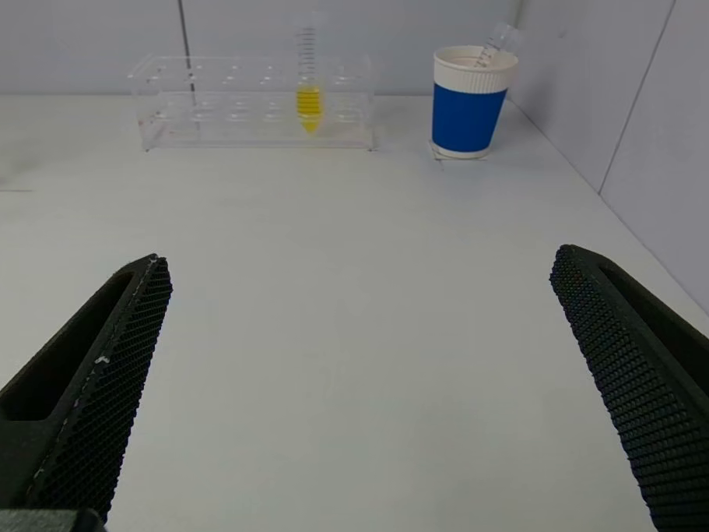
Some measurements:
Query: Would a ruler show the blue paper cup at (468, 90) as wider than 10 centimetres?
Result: no
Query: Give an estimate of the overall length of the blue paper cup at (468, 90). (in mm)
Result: 110
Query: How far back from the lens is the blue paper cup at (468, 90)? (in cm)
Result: 45.7
